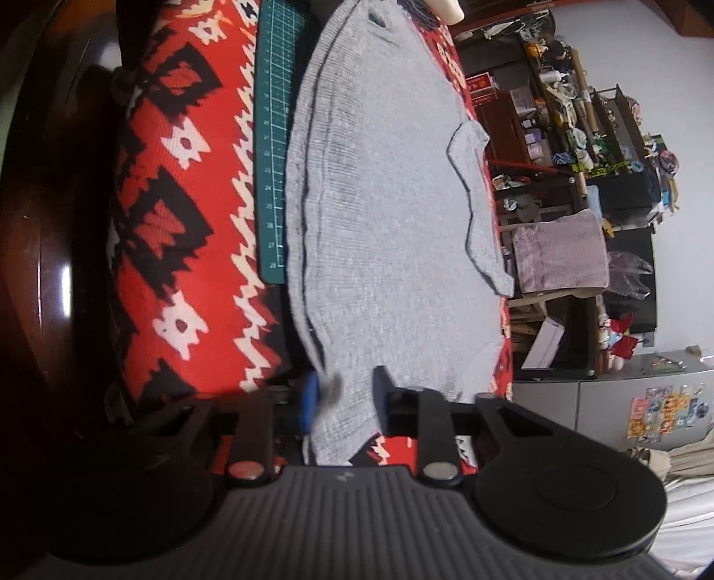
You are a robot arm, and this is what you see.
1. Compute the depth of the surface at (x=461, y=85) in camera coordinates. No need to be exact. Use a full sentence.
The surface at (x=461, y=85) is at a depth of 52 centimetres.
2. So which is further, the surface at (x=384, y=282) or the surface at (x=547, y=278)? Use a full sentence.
Measured from the camera, the farther of the surface at (x=384, y=282) and the surface at (x=547, y=278) is the surface at (x=547, y=278).
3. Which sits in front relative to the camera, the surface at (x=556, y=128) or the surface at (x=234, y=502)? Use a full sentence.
Of the two, the surface at (x=556, y=128) and the surface at (x=234, y=502), the one nearest the camera is the surface at (x=234, y=502).
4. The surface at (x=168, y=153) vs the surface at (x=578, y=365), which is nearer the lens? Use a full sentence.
The surface at (x=168, y=153) and the surface at (x=578, y=365) differ in depth, and the closer of them is the surface at (x=168, y=153).
